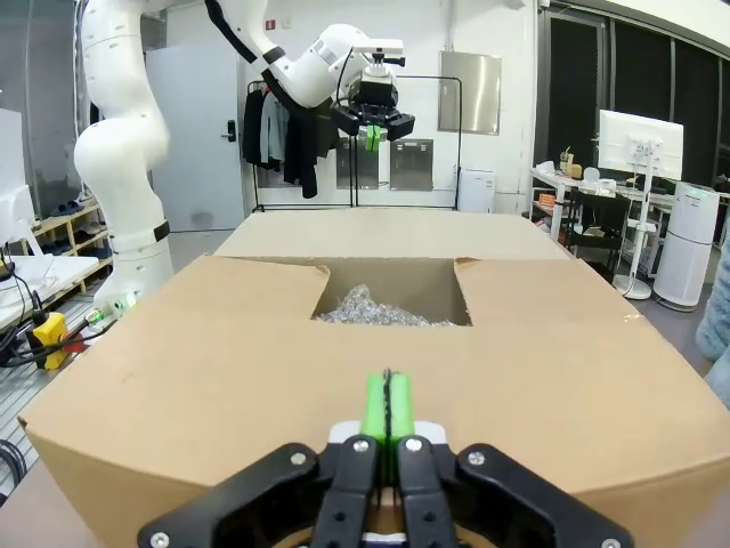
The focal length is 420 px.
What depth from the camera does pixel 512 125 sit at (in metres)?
3.094

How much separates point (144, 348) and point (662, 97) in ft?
14.015

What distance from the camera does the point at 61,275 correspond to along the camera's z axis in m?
0.873

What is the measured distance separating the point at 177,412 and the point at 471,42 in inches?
138.91

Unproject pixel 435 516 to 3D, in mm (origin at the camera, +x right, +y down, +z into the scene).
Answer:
(17, 48, 76)

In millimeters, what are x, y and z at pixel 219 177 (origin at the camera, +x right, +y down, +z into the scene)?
(-1197, -956, 3464)

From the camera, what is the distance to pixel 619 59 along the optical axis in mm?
2716

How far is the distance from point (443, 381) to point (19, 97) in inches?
137.94

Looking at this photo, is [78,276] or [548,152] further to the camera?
[548,152]

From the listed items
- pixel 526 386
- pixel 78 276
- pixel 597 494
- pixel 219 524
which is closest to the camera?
pixel 219 524

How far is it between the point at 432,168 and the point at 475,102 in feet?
2.194

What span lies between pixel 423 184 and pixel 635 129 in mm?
1840

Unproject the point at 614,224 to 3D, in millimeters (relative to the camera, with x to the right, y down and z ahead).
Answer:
(1671, -394, 2293)

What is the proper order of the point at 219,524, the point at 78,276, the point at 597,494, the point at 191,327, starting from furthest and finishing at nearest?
the point at 78,276, the point at 191,327, the point at 597,494, the point at 219,524

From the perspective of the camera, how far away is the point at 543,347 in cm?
18.0

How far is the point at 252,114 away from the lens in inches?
120.41

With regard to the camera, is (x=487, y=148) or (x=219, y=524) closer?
(x=219, y=524)

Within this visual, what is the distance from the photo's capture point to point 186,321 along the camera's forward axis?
220mm

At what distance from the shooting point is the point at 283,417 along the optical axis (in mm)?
148

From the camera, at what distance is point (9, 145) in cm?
82.3

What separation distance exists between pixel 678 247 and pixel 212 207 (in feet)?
12.060

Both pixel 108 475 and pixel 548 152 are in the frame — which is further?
pixel 548 152

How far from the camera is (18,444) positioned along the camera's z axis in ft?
1.465
